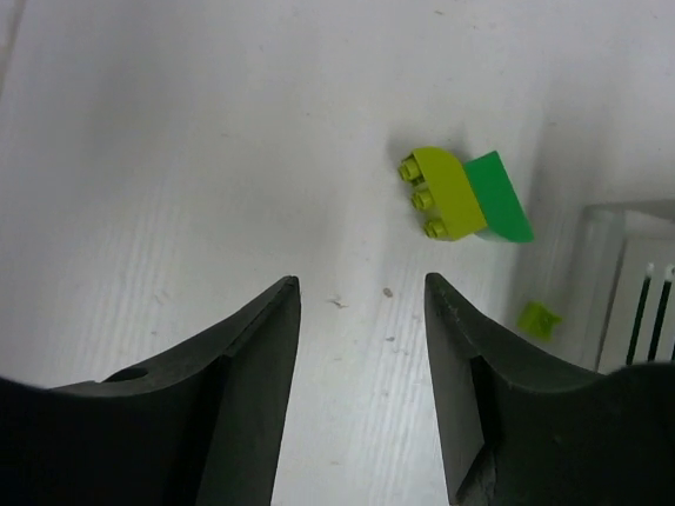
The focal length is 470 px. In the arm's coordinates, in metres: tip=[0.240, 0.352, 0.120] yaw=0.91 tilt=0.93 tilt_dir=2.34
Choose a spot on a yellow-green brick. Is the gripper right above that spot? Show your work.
Yellow-green brick: at (445, 192)
Where the gripper would land: (335, 271)
Error right in the image ≈ 0.049 m
Error up in the image ≈ 0.038 m
Image right, in the arm's axes = (cos(yaw), sin(yaw)) = (cos(0.91), sin(0.91)) = (0.614, 0.790)
Image up, in the arm's axes = (-sin(yaw), cos(yaw)) = (-0.790, 0.614)
Move = error right × image right + error up × image up = 0.049 × (0.614, 0.790) + 0.038 × (-0.790, 0.614) = (0.000, 0.062) m
New position = tip + move = (0.240, 0.352) + (0.000, 0.062) = (0.240, 0.414) m
Length of the move = √(0.000² + 0.062²) = 0.062 m
Lined up (within 0.02 m)? 0.062 ≥ 0.02, so no
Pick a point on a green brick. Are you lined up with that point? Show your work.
Green brick: at (495, 193)
Where the gripper would land: (335, 271)
Error right in the image ≈ 0.073 m
Error up in the image ≈ 0.038 m
Image right, in the arm's axes = (cos(yaw), sin(yaw)) = (cos(0.91), sin(0.91)) = (0.614, 0.790)
Image up, in the arm's axes = (-sin(yaw), cos(yaw)) = (-0.790, 0.614)
Move = error right × image right + error up × image up = 0.073 × (0.614, 0.790) + 0.038 × (-0.790, 0.614) = (0.015, 0.081) m
New position = tip + move = (0.240, 0.352) + (0.015, 0.081) = (0.255, 0.433) m
Length of the move = √(0.015² + 0.081²) = 0.082 m
Lined up (within 0.02 m)? 0.082 ≥ 0.02, so no
